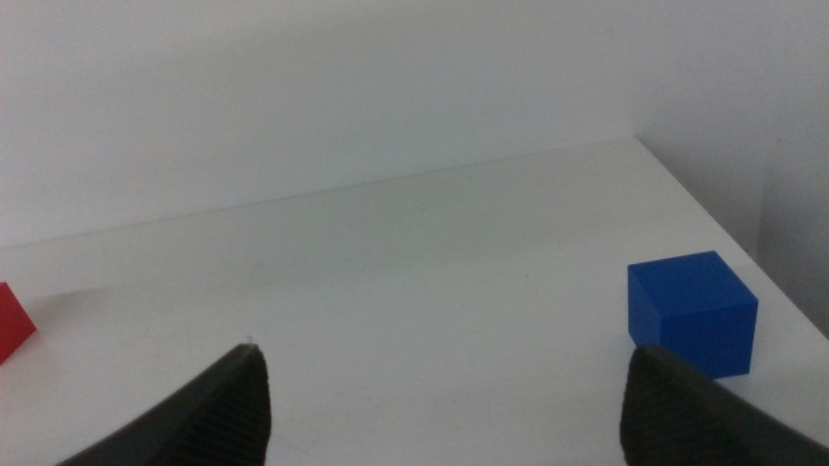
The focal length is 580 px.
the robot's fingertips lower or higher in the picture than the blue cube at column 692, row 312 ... lower
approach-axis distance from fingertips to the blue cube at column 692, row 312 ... 156 mm
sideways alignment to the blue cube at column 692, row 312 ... 128 mm right
